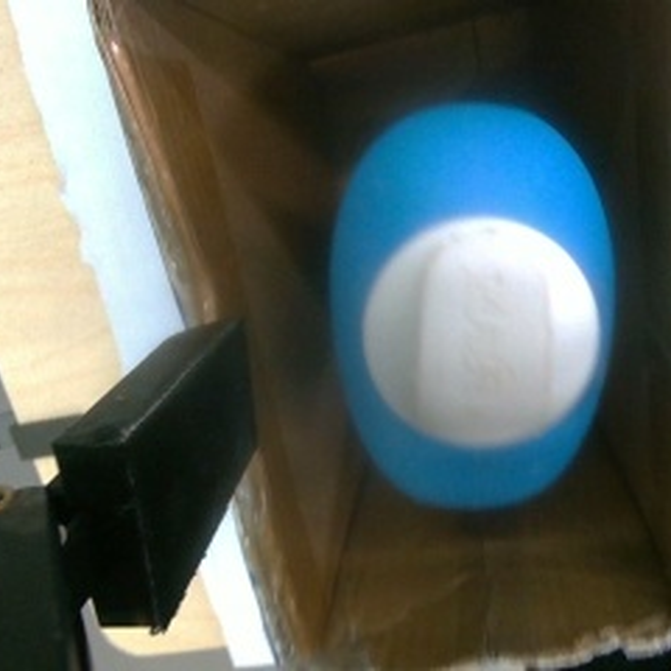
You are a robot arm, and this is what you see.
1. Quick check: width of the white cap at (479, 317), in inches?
Roughly 1.3in.
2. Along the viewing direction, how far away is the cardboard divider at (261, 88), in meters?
The camera is 0.171m from the cardboard divider at (261, 88).
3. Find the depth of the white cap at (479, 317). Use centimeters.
Looks like 8.1cm.
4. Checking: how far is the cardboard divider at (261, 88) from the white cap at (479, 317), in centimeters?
Best guess: 12.4cm.
